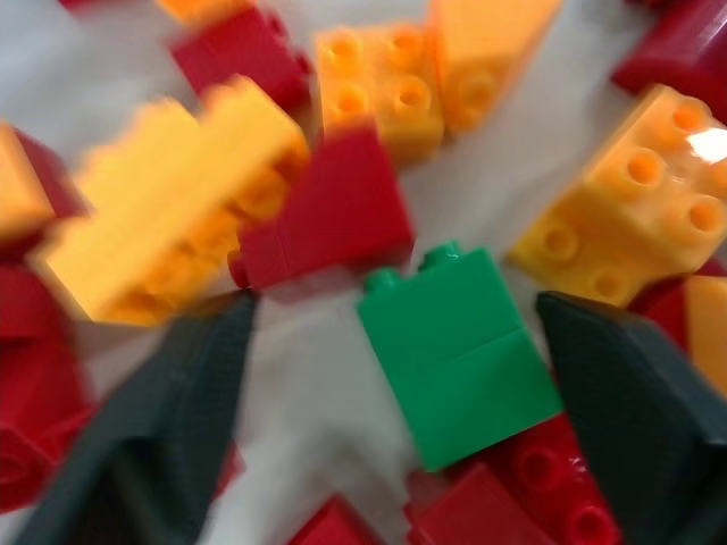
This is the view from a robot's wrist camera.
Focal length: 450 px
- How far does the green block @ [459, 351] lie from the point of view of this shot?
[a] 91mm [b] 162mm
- a
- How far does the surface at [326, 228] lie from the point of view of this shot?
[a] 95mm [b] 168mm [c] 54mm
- a
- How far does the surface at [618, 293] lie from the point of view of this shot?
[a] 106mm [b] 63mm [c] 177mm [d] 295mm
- a
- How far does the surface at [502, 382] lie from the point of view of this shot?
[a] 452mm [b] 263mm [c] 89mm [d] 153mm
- c
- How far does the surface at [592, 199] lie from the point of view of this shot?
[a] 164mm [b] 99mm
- b
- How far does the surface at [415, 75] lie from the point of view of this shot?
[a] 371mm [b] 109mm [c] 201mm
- b
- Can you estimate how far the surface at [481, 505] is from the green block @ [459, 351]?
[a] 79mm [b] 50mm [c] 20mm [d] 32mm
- d
